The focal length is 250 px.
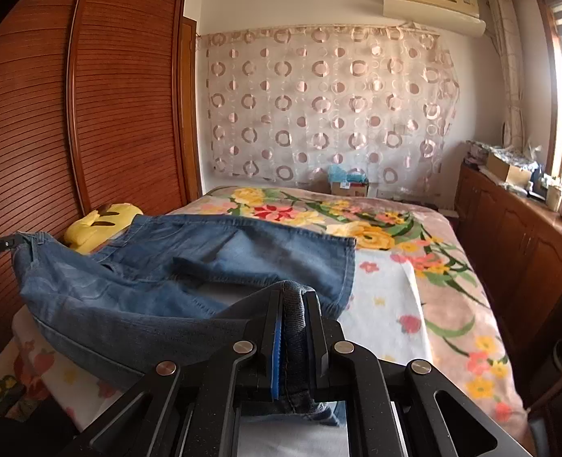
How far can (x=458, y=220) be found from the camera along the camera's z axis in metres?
1.64

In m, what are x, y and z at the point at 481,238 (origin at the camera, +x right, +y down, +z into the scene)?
(1.290, 0.051, 1.273)

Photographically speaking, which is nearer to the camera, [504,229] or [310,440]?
[310,440]

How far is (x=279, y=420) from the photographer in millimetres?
180

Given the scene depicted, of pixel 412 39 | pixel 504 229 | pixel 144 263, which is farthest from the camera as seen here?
pixel 412 39

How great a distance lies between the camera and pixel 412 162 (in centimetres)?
175.0

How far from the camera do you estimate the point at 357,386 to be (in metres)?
0.06

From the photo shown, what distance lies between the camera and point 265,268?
0.35 meters

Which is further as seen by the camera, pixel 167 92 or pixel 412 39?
pixel 412 39

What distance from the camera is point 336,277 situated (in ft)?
1.16

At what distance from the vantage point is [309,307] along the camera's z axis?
10.0cm

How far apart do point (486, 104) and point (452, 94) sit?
0.33m

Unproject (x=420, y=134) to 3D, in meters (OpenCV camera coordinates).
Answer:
(1.050, -0.728, 1.640)

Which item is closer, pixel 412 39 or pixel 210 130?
pixel 412 39

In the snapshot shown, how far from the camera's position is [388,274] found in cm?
37.9

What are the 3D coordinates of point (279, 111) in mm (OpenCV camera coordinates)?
(-18, -947, 1922)

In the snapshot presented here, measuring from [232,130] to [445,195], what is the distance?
188.0 centimetres

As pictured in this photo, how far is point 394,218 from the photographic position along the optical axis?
1.19 metres

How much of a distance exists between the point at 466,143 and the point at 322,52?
1.33 meters

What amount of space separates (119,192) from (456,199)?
7.399 ft

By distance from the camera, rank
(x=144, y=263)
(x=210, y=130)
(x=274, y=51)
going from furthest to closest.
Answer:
(x=210, y=130)
(x=274, y=51)
(x=144, y=263)

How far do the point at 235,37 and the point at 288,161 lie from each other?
123.8cm

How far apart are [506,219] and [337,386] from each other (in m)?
1.57
